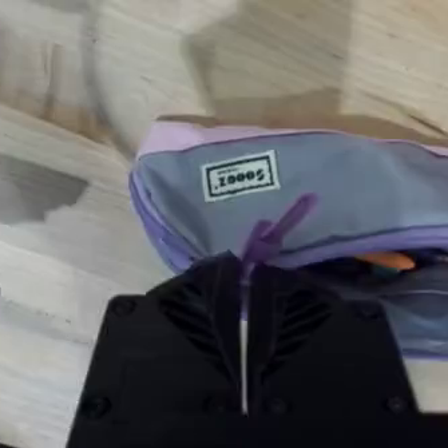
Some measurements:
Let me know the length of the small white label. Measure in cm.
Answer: Roughly 3.8 centimetres at its longest.
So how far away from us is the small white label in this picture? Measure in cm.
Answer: I'd estimate 25.2 centimetres.
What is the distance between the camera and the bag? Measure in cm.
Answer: 23.8 centimetres, roughly.
